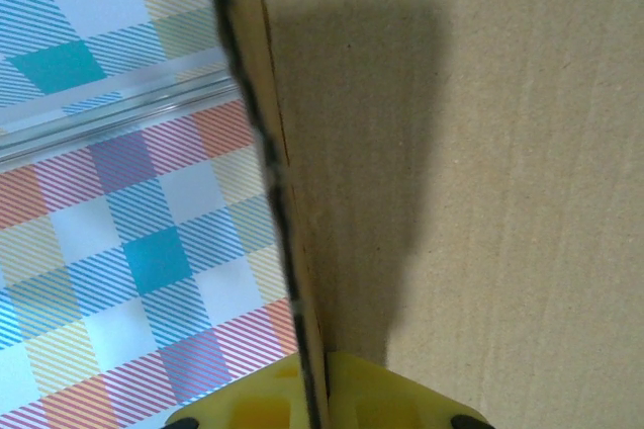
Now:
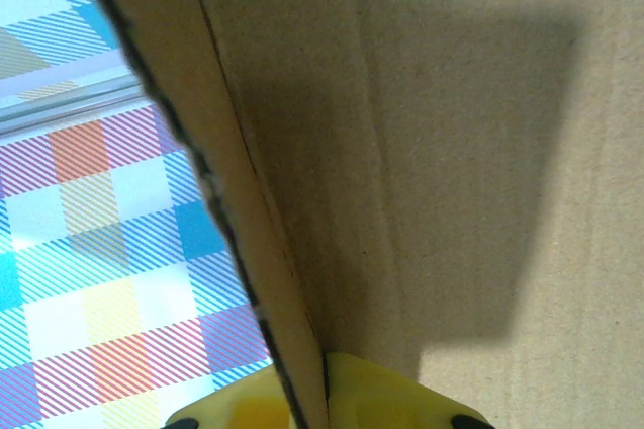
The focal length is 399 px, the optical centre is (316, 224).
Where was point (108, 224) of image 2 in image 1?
[53, 268]
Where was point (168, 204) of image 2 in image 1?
[116, 242]
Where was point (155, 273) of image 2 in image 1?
[109, 312]
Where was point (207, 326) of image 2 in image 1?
[169, 357]
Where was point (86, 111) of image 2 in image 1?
[17, 156]
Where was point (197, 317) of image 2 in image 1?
[157, 350]
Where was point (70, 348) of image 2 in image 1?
[20, 404]
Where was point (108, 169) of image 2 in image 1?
[47, 213]
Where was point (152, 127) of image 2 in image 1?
[91, 168]
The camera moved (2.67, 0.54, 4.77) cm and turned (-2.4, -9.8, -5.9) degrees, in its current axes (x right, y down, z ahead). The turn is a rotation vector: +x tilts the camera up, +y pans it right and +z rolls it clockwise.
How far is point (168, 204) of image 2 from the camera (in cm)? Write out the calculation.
Same point in image 1: (116, 242)
Lens distortion: small
Without the rotation = (116, 242) rotated by (2.4, 9.8, 5.9) degrees = (195, 209)
Shift in x = 195 - 168 = 27 px
Pixels from centre = 195 - 316 = -121 px
Depth = (focal length · move right - pixels from centre · move ahead) / shift = (399 · 2.67 - (-121) · 4.77) / 27 = (1065.33 - (-577.17)) / 27 = 1642.5 / 27 = 60.8 cm
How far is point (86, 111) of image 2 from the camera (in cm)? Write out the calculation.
Same point in image 1: (17, 156)
Lens distortion: small
Without the rotation = (17, 156) rotated by (2.4, 9.8, 5.9) degrees = (118, 122)
Shift in x = 118 - 86 = 32 px
Pixels from centre = 118 - 316 = -198 px
Depth = (focal length · move right - pixels from centre · move ahead) / shift = (399 · 2.67 - (-198) · 4.77) / 32 = (1065.33 - (-944.46)) / 32 = 2009.79 / 32 = 62.8 cm
